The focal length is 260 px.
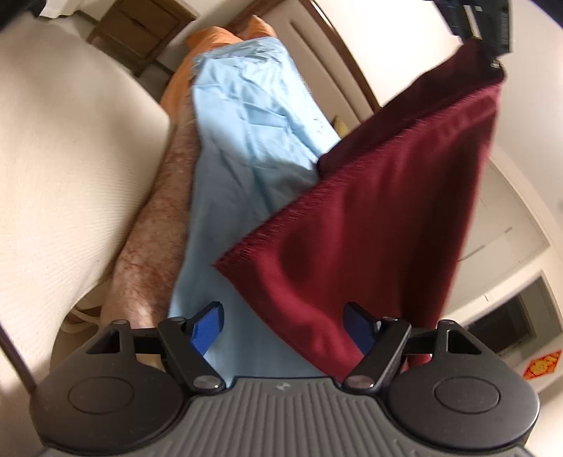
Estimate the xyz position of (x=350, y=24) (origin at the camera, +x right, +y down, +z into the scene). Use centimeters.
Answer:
(52.1, -175.4, 150.6)

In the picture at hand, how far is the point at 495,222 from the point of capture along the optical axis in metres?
2.435

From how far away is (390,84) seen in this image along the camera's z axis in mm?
2036

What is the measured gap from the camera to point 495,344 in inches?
119.87

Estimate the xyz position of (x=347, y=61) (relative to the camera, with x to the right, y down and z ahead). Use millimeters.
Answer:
(472, -1388, 1611)

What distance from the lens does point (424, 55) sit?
69.43 inches

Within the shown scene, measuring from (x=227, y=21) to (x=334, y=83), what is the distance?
972 mm

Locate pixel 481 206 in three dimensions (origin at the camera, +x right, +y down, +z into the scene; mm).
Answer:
(2455, -459, 2594)

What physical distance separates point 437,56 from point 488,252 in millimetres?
2263

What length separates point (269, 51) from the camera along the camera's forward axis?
0.539m

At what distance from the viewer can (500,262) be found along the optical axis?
229.4 cm

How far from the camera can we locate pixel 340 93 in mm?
1835

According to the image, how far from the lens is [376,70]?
6.222ft

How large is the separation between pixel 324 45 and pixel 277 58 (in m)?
1.392

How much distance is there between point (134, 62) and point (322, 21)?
1.247 metres

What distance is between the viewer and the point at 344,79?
5.681 ft

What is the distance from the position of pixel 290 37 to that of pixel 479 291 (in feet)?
10.182
